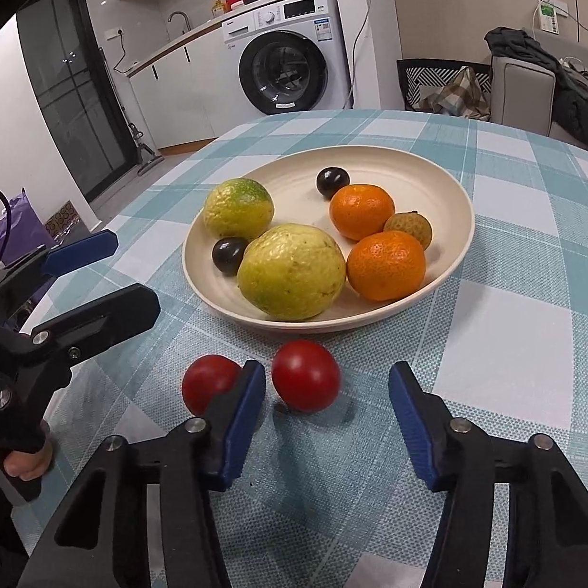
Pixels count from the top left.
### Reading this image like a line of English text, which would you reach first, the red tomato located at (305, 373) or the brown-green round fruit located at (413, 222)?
the red tomato

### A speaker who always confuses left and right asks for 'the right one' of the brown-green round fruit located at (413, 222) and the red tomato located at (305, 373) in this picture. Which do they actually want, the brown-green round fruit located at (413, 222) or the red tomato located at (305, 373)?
the red tomato

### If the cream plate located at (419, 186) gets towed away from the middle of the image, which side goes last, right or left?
left

